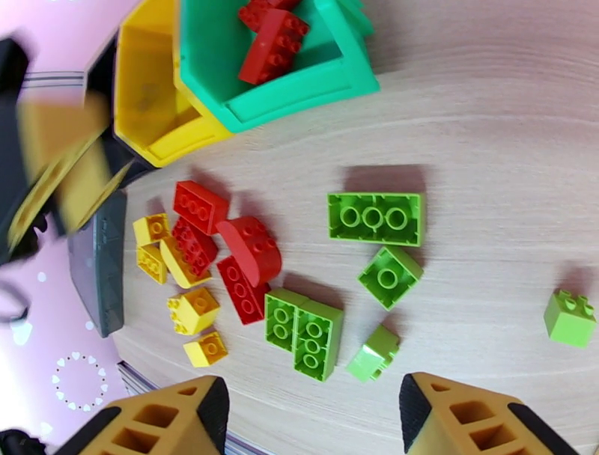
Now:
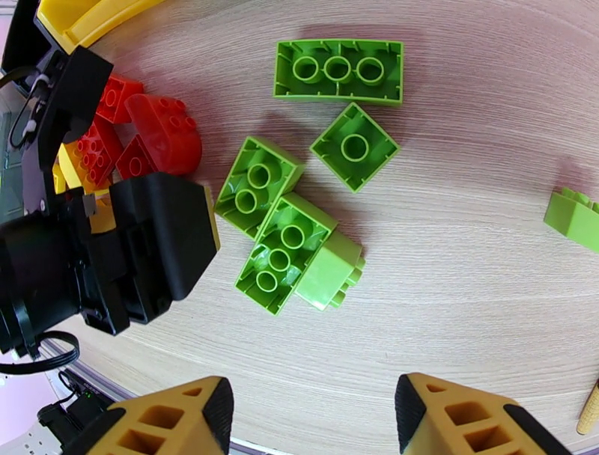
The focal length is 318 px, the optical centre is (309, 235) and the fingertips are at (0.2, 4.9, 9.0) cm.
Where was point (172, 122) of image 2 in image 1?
[256, 247]
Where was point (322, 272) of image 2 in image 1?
[364, 359]
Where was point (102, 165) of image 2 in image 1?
[202, 265]
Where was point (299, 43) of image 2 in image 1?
[343, 196]
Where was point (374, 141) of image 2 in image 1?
[400, 274]
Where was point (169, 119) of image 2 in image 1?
[254, 245]
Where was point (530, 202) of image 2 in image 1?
[531, 303]
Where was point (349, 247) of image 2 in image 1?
[384, 343]
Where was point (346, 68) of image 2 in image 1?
[378, 217]
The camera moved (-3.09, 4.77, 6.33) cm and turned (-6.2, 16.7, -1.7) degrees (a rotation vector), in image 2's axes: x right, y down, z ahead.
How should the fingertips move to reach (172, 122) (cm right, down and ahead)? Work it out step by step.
In image 1: (256, 247)
Lens distortion: too large to triangulate
Depth by eye: about 16.3 cm
Right of the camera: about -8.0 cm
Down from the camera: about -6.6 cm
Offset = (right, down, depth) - fingertips = (-8.0, -6.6, 16.3) - (0.2, 4.9, 9.0) = (-8.2, -11.5, 7.3) cm
Is that point where the fingertips would close? no
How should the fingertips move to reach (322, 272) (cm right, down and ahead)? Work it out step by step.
In image 1: (364, 359)
Lens distortion: too large to triangulate
Depth by eye: about 15.4 cm
Right of the camera = (x - centre x) * depth / focal length = (322 - 309) * 15.4 / 318 = 0.6 cm
Down from the camera = (y - centre y) * depth / focal length = (272 - 235) * 15.4 / 318 = 1.8 cm
Offset = (right, down, depth) - fingertips = (0.6, 1.8, 15.4) - (0.2, 4.9, 9.0) = (0.4, -3.1, 6.4) cm
Is that point where the fingertips would close? no
